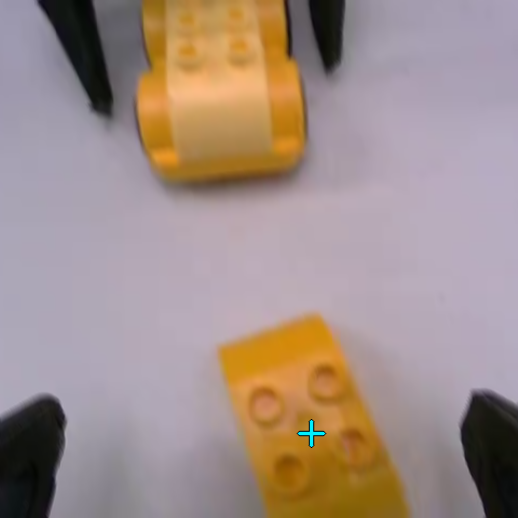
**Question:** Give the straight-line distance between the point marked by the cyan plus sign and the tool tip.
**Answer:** 1.4 cm.

